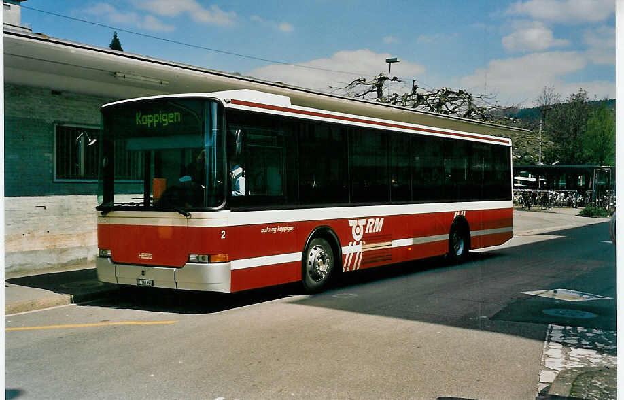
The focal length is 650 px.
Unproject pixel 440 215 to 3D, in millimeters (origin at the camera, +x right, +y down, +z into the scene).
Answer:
(2884, 360, 14656)

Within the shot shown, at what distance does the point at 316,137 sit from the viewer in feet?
36.4

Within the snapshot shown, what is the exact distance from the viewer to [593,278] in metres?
12.6

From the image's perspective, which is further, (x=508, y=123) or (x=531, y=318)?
(x=508, y=123)

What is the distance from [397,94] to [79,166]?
2322cm

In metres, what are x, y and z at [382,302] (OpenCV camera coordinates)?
(1.08, 1.57, 9.99)

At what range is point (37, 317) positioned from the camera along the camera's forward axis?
924 centimetres

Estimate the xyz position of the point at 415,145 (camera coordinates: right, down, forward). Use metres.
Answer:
(2.21, -1.15, 13.86)

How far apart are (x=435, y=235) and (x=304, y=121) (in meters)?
5.11

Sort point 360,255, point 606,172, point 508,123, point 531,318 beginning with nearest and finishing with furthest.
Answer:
point 606,172 < point 531,318 < point 360,255 < point 508,123

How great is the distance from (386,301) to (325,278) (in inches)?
59.0

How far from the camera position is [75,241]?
47.3ft

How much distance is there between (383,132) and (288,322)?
5.54 meters

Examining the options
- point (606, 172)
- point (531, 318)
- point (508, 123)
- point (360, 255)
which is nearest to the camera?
point (606, 172)

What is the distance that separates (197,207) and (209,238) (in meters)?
0.47

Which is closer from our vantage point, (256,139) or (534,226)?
(256,139)

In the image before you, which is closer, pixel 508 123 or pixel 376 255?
pixel 376 255

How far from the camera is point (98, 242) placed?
392 inches

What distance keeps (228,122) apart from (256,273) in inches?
89.7

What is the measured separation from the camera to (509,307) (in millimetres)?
9531

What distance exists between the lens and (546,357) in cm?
668

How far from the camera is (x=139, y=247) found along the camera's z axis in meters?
9.58

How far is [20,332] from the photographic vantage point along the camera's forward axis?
811 cm
